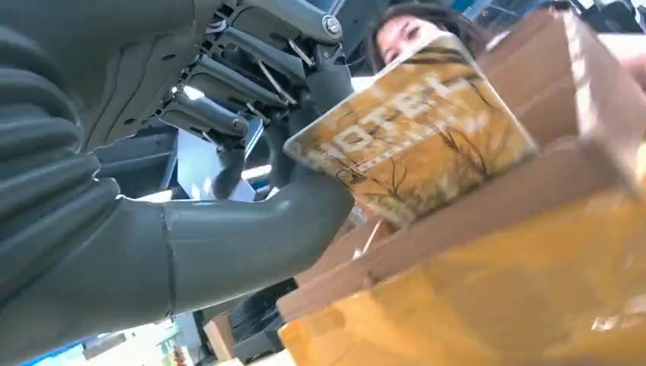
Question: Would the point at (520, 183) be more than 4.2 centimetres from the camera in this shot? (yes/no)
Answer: yes

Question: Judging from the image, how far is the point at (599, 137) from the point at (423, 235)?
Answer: 5.4 centimetres

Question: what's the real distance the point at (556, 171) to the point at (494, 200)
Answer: 1.7 centimetres

